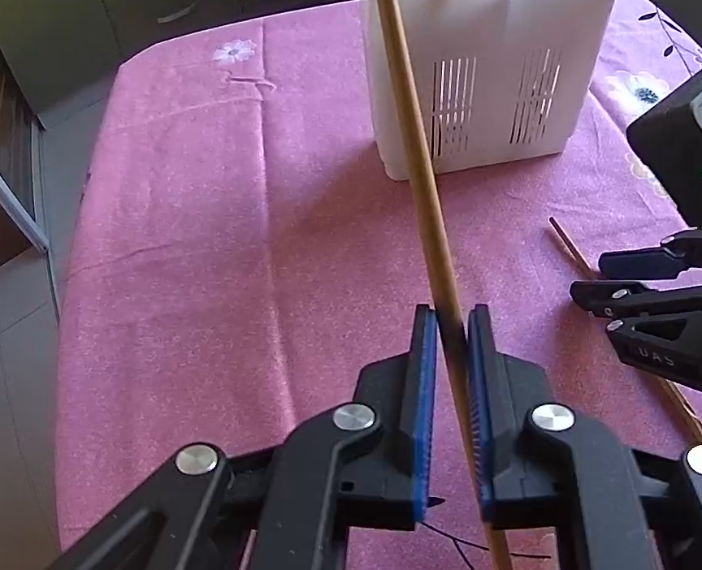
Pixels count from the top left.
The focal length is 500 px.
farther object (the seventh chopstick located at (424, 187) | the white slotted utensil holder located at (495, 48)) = The white slotted utensil holder
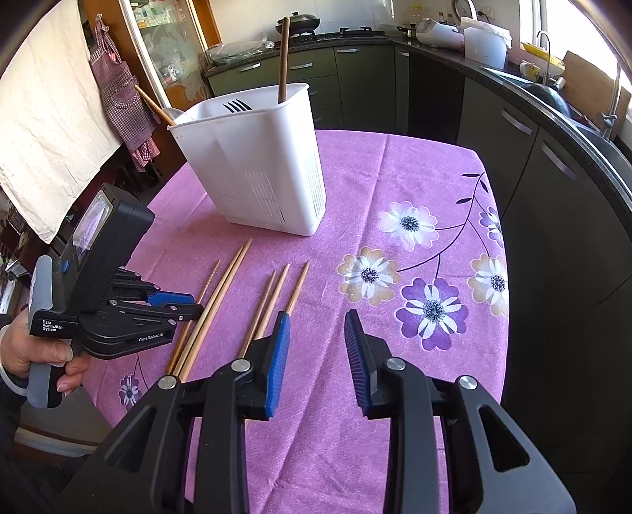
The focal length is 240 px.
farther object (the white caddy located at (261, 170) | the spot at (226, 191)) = The spot at (226, 191)
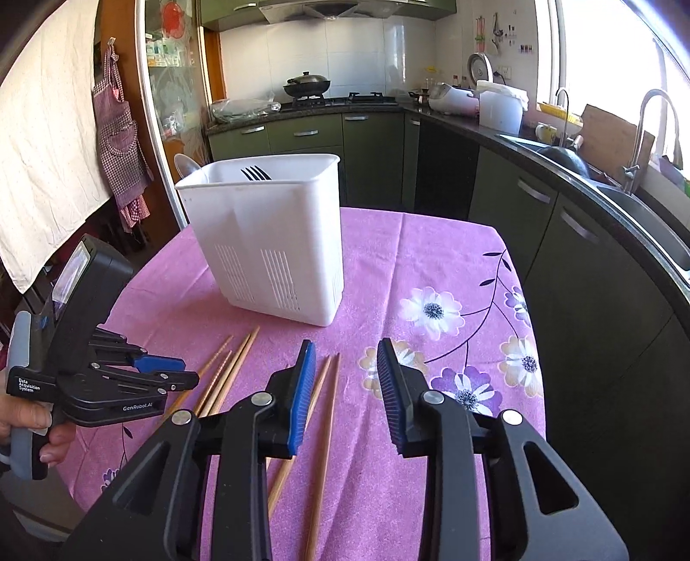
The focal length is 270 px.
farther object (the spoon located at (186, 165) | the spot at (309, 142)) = The spot at (309, 142)
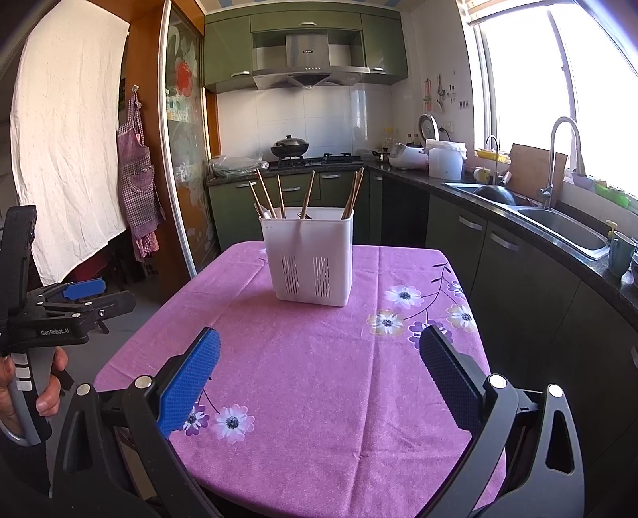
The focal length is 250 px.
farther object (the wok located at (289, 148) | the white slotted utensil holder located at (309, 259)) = The wok
